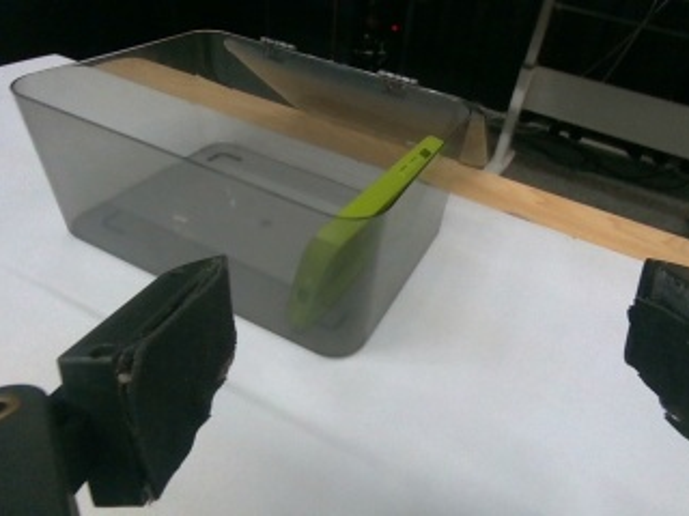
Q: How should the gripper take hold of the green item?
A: Grip it gently by the end that sticks up and lift it upward so it doesn't catch on the container's wall.
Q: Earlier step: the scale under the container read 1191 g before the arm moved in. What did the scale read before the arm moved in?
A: The scale read 1191 g.
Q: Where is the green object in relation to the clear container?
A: The green object is leaning inside the container, with its top end sticking up at the rim.
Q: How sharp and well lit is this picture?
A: The picture is somewhat soft and grainy, with a bright white tabletop against a very dark background.
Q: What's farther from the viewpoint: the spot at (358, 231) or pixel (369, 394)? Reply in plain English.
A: Depth comparison of the spot at (358, 231) and pixel (369, 394): the farther is pixel (369, 394).
